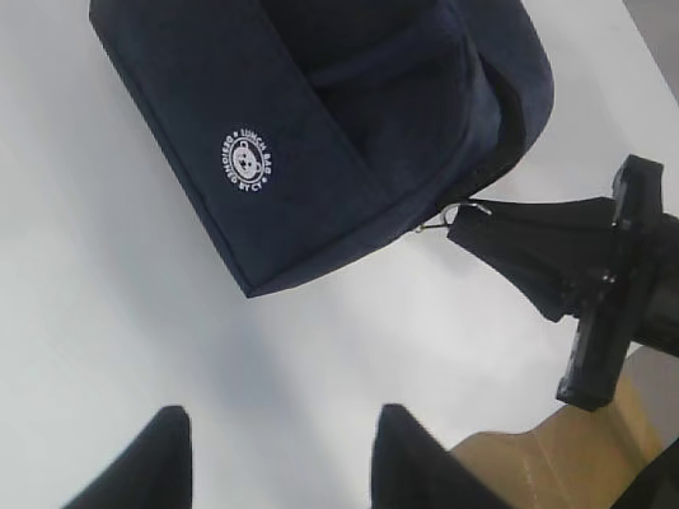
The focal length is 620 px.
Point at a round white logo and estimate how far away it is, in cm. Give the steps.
Position in the image: (244, 155)
Endpoints: (247, 130), (247, 191)
Size in the image = 191 - 130 = 61 px
Physical size ~ 3.7 cm
Depth = focal length * physical size / size in the image = 620 * 3.7 / 61 = 37.6 cm
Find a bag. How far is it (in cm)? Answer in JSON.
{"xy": [318, 126], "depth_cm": 33.5}
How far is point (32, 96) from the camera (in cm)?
41.1
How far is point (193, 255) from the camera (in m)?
0.42
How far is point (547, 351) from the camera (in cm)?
53.4
